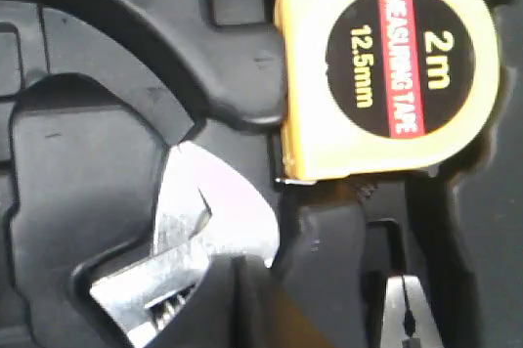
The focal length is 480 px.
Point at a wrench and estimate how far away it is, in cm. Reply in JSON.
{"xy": [240, 227], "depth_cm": 12.4}
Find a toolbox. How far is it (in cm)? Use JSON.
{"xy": [63, 70], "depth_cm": 12.6}
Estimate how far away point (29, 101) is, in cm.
12.0
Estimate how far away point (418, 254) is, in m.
0.144
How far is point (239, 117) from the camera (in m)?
0.123
